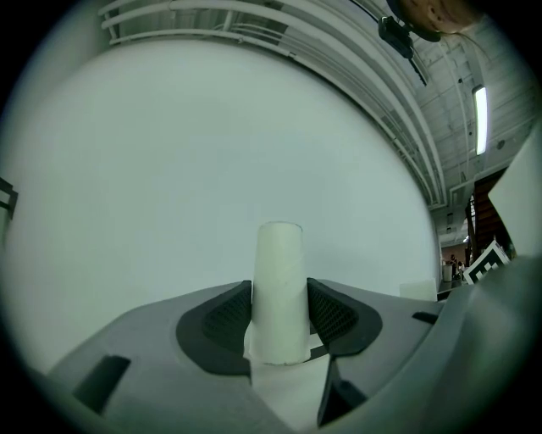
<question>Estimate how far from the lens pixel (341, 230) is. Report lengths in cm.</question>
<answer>31.5cm</answer>
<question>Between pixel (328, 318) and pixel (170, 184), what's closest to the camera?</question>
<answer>Pixel (328, 318)</answer>
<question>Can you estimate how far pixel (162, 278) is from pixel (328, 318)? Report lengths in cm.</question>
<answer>23.4cm</answer>
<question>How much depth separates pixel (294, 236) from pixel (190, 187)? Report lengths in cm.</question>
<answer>9.4cm</answer>
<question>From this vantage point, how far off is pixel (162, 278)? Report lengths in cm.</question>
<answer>15.4cm</answer>
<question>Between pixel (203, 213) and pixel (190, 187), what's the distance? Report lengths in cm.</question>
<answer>5.6cm</answer>
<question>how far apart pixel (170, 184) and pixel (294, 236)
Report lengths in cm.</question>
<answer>23.6cm</answer>
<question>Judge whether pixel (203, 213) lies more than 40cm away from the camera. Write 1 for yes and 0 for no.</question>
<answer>0</answer>
